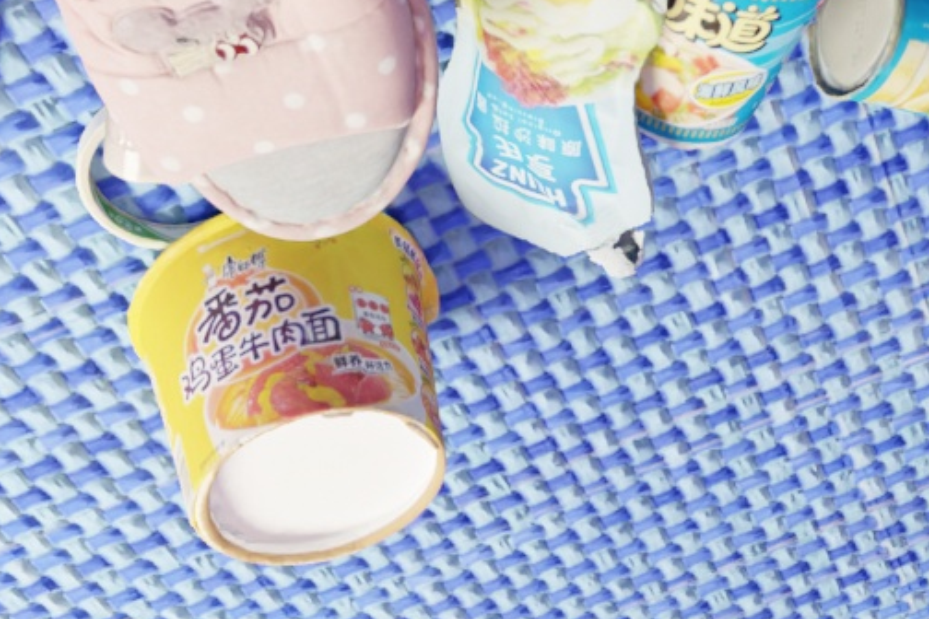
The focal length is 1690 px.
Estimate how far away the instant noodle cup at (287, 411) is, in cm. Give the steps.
Edge pixels: (287, 240), (287, 565)
Physical size ≈ 14.3 cm
Apparent size = 565 - 240 = 325 px
Distance from the camera = focal length · physical size / apparent size = 1690 · 14.3 / 325 = 74.4 cm
